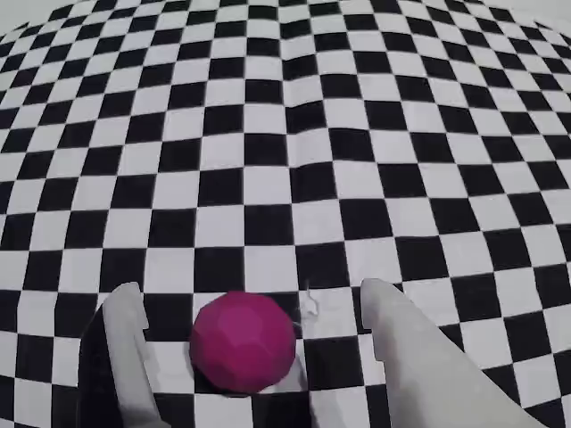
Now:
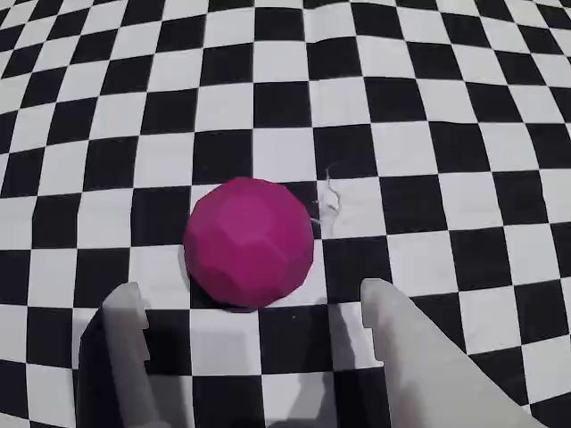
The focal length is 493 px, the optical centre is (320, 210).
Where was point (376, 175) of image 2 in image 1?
[348, 285]
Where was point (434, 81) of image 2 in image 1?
[401, 200]
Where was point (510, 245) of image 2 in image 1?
[465, 338]
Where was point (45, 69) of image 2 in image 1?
[58, 178]
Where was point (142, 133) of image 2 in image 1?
[149, 246]
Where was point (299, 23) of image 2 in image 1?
[283, 149]
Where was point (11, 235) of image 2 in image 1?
[34, 323]
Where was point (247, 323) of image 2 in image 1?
[242, 406]
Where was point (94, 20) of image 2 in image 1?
[100, 135]
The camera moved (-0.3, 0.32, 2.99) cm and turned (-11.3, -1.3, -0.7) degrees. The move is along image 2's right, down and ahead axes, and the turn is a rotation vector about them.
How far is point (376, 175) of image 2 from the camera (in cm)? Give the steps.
Match in image 1: (348, 285)
Lens distortion: small
Without the rotation = (348, 285) rotated by (11.3, 1.3, 0.7) degrees = (359, 188)
Shift in x = 359 - 376 = -17 px
Pixels from centre = 359 - 320 = 39 px
Depth = (focal length · move right - pixels from centre · move ahead) / shift = (493 · (-0.3) - 39 · 2.99) / (-17) = (-147.9 - 116.61) / (-17) = -264.51 / (-17) = 15.6 cm
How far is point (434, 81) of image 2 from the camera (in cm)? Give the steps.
Match in image 1: (401, 200)
Lens distortion: too large to triangulate
Depth by eye ≈ 17.4 cm
